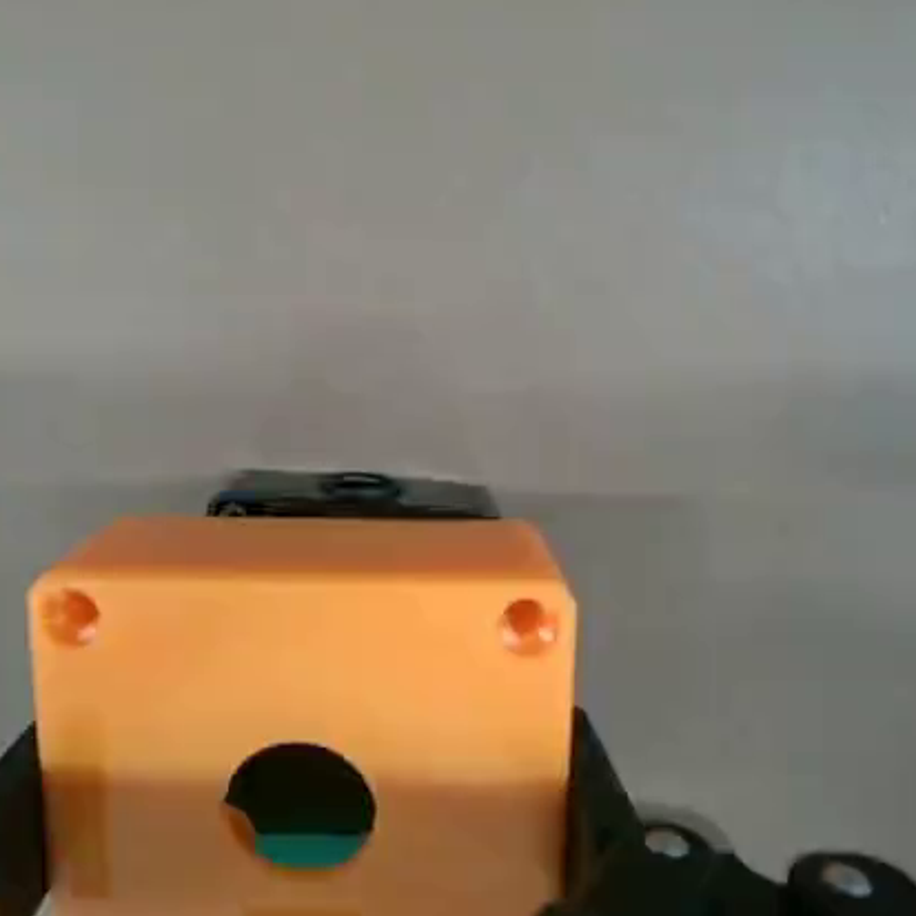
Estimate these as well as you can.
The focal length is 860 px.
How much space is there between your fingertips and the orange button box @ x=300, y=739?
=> 38 mm.
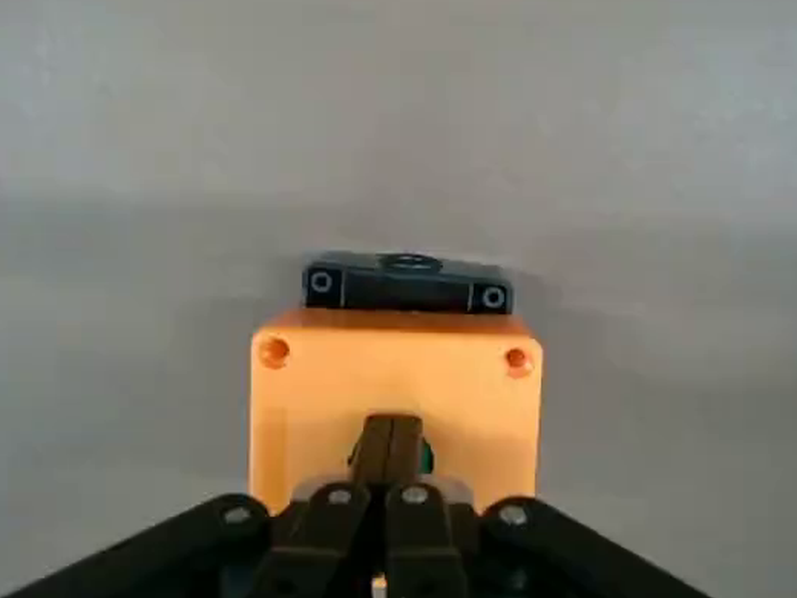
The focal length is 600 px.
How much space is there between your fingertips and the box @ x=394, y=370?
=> 20 mm.
